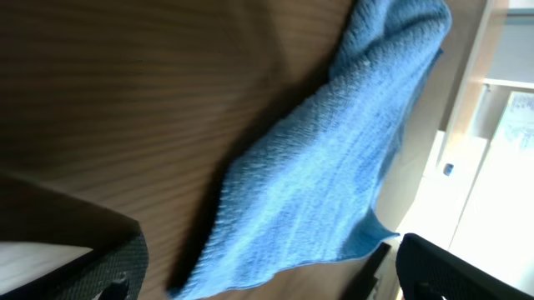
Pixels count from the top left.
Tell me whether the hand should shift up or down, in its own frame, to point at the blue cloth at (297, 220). Down.
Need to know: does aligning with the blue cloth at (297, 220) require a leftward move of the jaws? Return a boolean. False
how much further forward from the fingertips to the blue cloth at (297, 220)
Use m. Roughly 0.078 metres.
